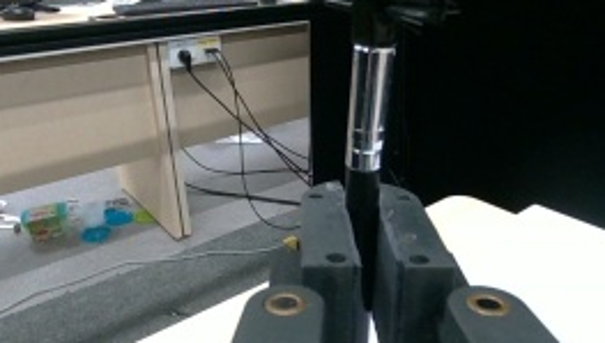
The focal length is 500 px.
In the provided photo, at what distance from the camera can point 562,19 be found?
904mm

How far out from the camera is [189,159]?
7.388ft

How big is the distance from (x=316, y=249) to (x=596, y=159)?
99.6 centimetres

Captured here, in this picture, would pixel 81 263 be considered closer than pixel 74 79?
No

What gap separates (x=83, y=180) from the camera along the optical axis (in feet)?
6.749

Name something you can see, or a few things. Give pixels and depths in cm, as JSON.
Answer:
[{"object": "silver metal ferrule", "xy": [369, 97], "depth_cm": 9.0}]

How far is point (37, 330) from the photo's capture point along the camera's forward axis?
1.300 m

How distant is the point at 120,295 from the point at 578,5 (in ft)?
4.320

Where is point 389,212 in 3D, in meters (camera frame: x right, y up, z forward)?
(0.017, -0.008, 0.095)

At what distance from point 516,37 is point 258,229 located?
1.046 metres

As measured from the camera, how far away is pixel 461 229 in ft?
1.723

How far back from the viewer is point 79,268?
5.074ft

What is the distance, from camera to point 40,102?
1272mm

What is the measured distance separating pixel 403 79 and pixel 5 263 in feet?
4.350

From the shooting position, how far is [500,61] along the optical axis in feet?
3.364

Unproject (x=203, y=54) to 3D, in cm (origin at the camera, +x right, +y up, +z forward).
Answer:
(-28.4, 33.7, 146.3)

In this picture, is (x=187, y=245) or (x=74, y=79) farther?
(x=187, y=245)

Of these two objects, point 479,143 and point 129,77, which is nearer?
point 479,143
